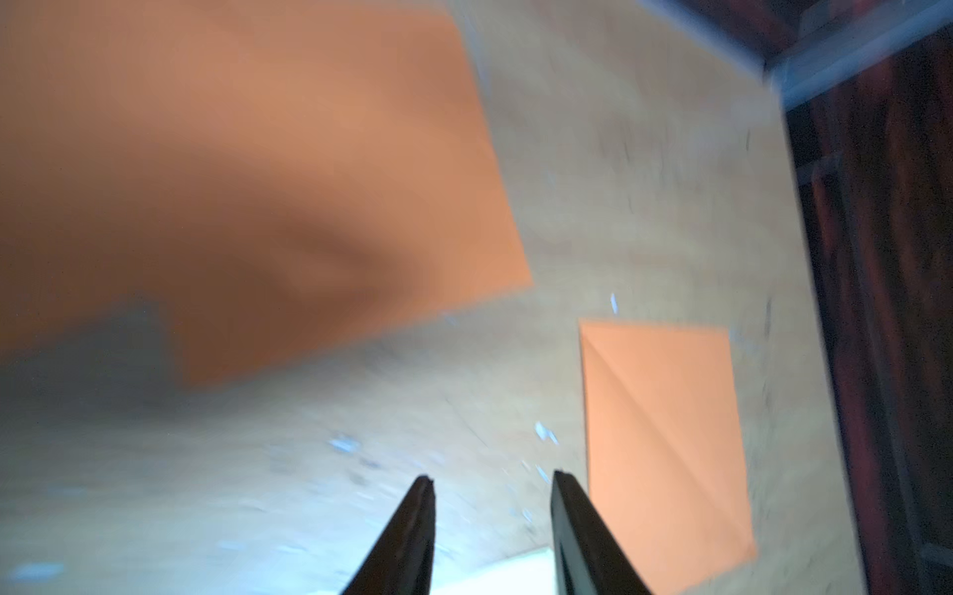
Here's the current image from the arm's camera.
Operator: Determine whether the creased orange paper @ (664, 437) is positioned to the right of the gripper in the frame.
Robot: yes
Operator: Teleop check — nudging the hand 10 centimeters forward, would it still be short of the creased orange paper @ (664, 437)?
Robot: yes
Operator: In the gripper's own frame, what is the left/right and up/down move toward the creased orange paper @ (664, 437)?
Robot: right 14.4 centimeters, down 12.8 centimeters
